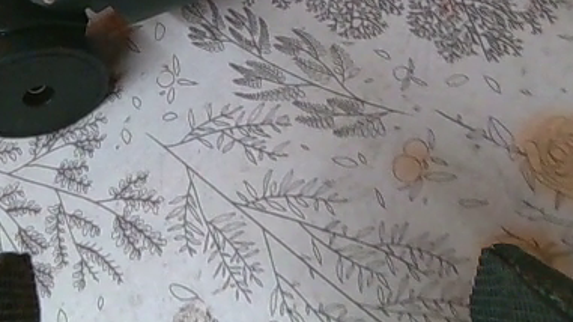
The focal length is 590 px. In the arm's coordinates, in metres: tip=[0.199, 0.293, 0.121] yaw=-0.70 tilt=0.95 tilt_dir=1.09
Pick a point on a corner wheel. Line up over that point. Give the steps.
Corner wheel: at (36, 91)
Going straight down, the gripper lands at: (352, 320)
Gap right in the picture ≈ -0.115 m
Gap up in the picture ≈ 0.087 m
Picture right, in the arm's axes = (cos(yaw), sin(yaw)) = (cos(-0.70), sin(-0.70)) = (0.765, -0.644)
Picture up, in the arm's axes = (-sin(yaw), cos(yaw)) = (0.644, 0.765)
Move = gap right × picture right + gap up × picture up = -0.115 × (0.765, -0.644) + 0.087 × (0.644, 0.765) = (-0.032, 0.141) m
Target = tip + move = (0.199, 0.293) + (-0.032, 0.141) = (0.167, 0.434) m
Length of the move = √((-0.032)² + 0.141²) = 0.145 m
Lined up to begin with (within 0.02 m)? 0.145 ≥ 0.02, so no
